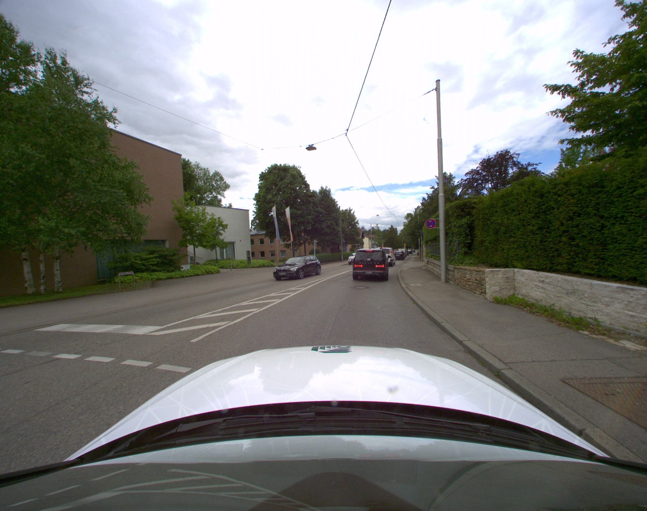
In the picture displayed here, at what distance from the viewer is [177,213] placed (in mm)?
20373

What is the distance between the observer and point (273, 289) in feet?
34.5

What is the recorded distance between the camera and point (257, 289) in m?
10.9

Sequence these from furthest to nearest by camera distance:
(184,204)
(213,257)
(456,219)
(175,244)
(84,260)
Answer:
1. (213,257)
2. (175,244)
3. (184,204)
4. (84,260)
5. (456,219)

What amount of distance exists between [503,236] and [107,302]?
1368 centimetres

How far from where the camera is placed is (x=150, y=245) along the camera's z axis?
1705 cm

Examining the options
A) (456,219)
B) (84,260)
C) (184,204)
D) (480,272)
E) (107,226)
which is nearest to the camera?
(480,272)

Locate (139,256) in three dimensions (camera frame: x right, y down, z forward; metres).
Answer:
(-11.99, 0.15, 15.38)

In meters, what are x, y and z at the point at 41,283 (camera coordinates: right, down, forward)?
(-12.50, 1.27, 10.56)

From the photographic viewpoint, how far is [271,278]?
53.3ft

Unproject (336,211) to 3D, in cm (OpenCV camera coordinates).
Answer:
(134, -646, 3768)

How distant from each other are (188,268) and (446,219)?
18.0 metres

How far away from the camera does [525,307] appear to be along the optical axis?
5.73m

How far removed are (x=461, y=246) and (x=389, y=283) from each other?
11.7 feet

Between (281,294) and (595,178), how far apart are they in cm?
866

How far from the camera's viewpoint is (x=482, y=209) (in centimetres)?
844

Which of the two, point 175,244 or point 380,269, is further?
point 175,244

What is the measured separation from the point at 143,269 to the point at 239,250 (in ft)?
53.6

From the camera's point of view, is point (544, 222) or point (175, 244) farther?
point (175, 244)

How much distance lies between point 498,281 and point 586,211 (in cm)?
251

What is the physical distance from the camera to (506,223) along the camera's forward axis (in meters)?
7.24

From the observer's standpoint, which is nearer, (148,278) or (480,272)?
(480,272)

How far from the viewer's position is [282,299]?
314 inches
